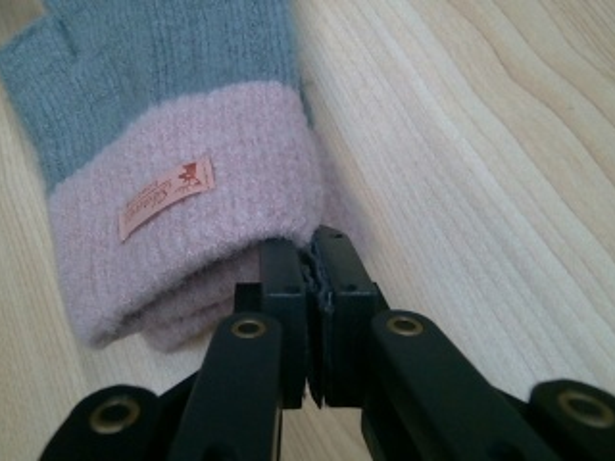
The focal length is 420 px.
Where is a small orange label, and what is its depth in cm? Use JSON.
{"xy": [185, 181], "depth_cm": 11.6}
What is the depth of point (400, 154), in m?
0.155
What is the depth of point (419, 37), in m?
0.167
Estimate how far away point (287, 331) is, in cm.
7.6
